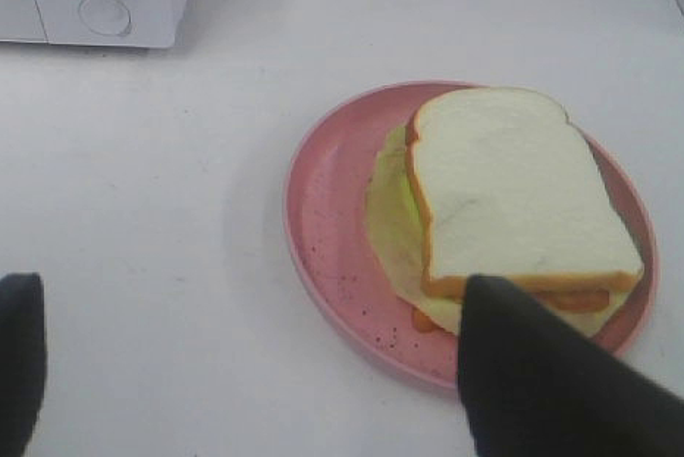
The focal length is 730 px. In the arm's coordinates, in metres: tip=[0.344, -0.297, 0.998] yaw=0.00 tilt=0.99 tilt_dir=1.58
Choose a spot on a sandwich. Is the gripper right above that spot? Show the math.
Sandwich: at (485, 185)
Where the gripper would land: below the image
Offset right in the image ≈ 0.130 m
Offset up in the image ≈ 0.168 m
Image right, in the arm's axes = (cos(yaw), sin(yaw)) = (cos(0.00), sin(0.00)) = (1.000, 0.000)
Image up, in the arm's axes = (-sin(yaw), cos(yaw)) = (0.000, 1.000)
Move = offset right × image right + offset up × image up = 0.130 × (1.000, 0.000) + 0.168 × (0.000, 1.000) = (0.130, 0.168) m
Target = tip + move = (0.344, -0.297) + (0.130, 0.168) = (0.474, -0.129) m
Length of the move = √(0.130² + 0.168²) = 0.212 m
Lined up (within 0.02 m)? 0.212 ≥ 0.02, so no
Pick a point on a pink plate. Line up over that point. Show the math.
Pink plate: at (345, 279)
Where the gripper would land: below the image
Offset right in the image ≈ 0.056 m
Offset up in the image ≈ 0.136 m
Image right, in the arm's axes = (cos(yaw), sin(yaw)) = (cos(0.00), sin(0.00)) = (1.000, 0.000)
Image up, in the arm's axes = (-sin(yaw), cos(yaw)) = (0.000, 1.000)
Move = offset right × image right + offset up × image up = 0.056 × (1.000, 0.000) + 0.136 × (0.000, 1.000) = (0.056, 0.136) m
Target = tip + move = (0.344, -0.297) + (0.056, 0.136) = (0.400, -0.161) m
Length of the move = √(0.056² + 0.136²) = 0.147 m
Lined up before the move (within 0.02 m)? 0.147 ≥ 0.02, so no
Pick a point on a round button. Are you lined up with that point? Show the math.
Round button: at (106, 16)
Where the gripper would land: below the image
Offset right in the image ≈ -0.097 m
Offset up in the image ≈ 0.324 m
Image right, in the arm's axes = (cos(yaw), sin(yaw)) = (cos(0.00), sin(0.00)) = (1.000, 0.000)
Image up, in the arm's axes = (-sin(yaw), cos(yaw)) = (0.000, 1.000)
Move = offset right × image right + offset up × image up = -0.097 × (1.000, 0.000) + 0.324 × (0.000, 1.000) = (-0.097, 0.324) m
Target = tip + move = (0.344, -0.297) + (-0.097, 0.324) = (0.247, 0.027) m
Length of the move = √((-0.097)² + 0.324²) = 0.338 m
Lined up (within 0.02 m)? 0.338 ≥ 0.02, so no
